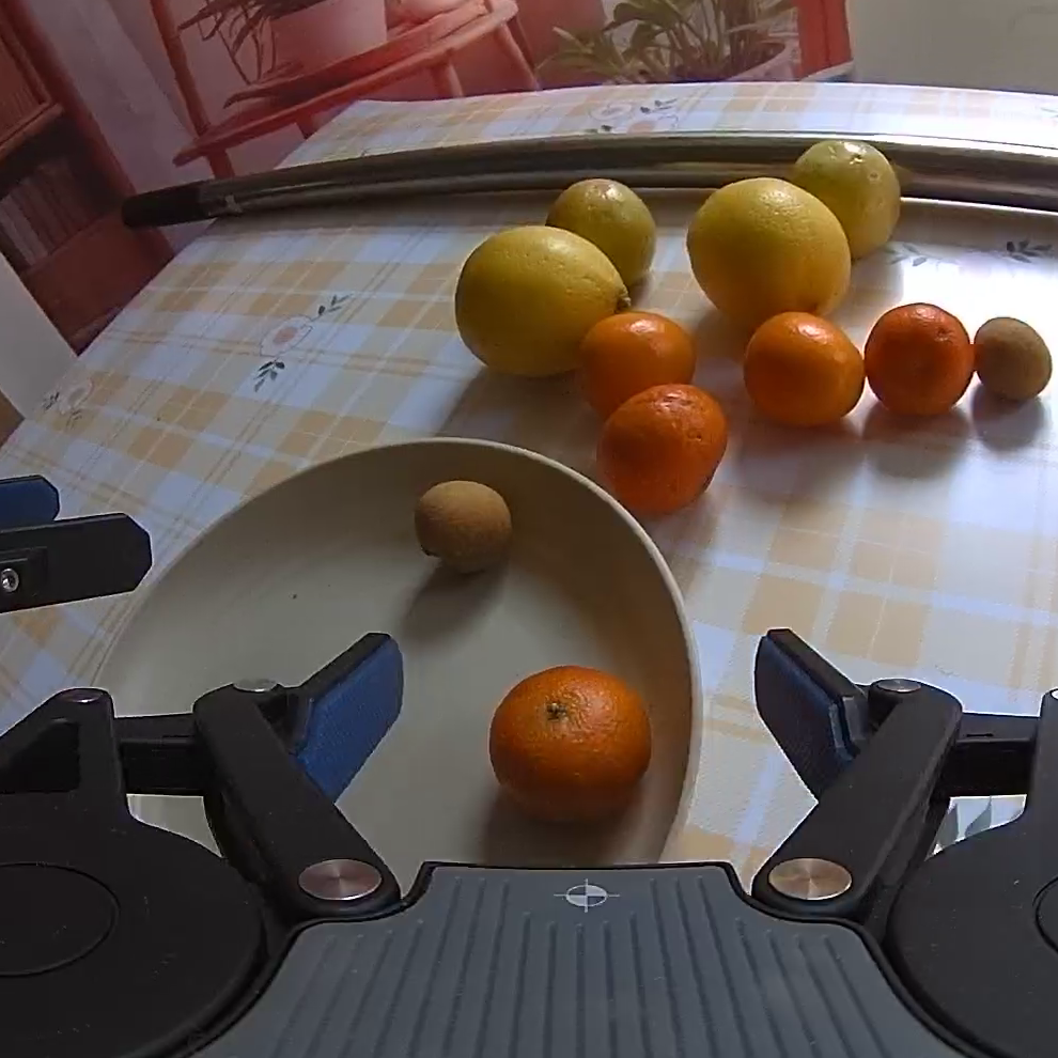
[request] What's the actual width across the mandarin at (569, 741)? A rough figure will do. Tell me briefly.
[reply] Probably around 4 cm.
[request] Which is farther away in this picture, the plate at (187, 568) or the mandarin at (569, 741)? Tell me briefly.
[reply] The plate.
